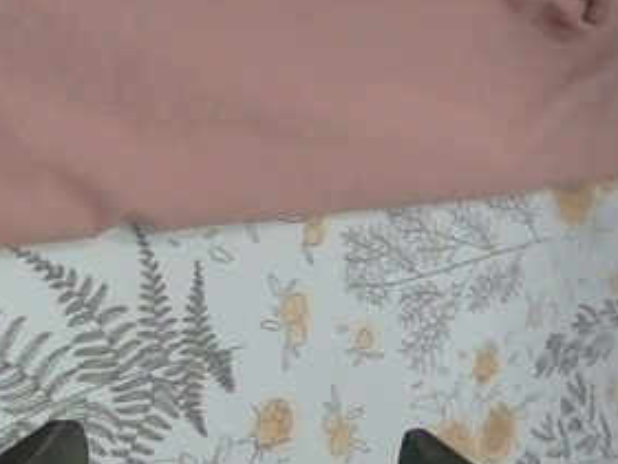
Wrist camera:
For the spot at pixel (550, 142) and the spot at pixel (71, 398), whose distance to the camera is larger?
The spot at pixel (550, 142).
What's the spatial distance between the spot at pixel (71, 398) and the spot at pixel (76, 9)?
~0.116 meters.
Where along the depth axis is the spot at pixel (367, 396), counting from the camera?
~0.355 meters.
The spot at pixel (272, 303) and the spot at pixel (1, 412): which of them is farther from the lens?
The spot at pixel (272, 303).
